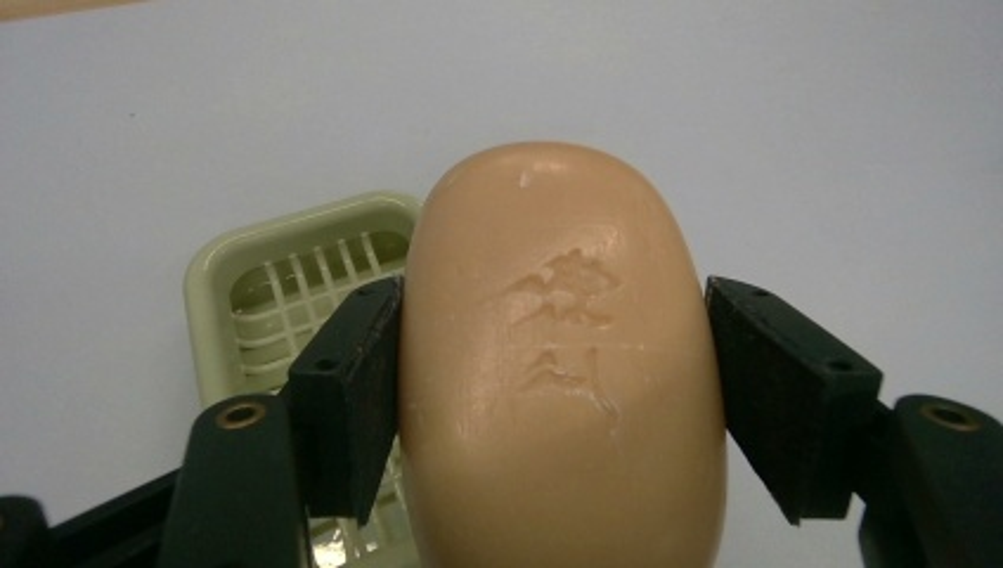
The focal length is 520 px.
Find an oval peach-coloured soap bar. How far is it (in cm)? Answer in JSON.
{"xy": [561, 422], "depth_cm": 7.3}
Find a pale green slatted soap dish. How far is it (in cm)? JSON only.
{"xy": [273, 275], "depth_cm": 18.3}
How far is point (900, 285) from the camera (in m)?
0.23
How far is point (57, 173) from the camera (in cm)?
22.0
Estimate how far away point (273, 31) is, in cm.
28.0
